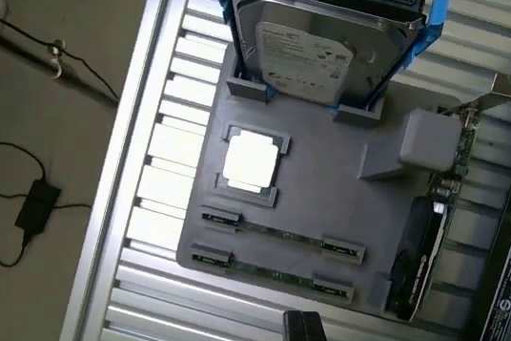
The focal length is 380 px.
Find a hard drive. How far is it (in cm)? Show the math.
Location: (326, 44)
Endpoints: (239, 37), (408, 49)
Span in pixels = √((408 - 239)² + (49 - 37)²) = 169 px
Actual span ≈ 10.4 cm
Depth = focal length · actual span / span in pixels = 380 · 10.4 / 169 = 23.4 cm
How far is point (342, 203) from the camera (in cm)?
33.5
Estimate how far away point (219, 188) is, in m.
0.329
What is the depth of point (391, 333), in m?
0.349
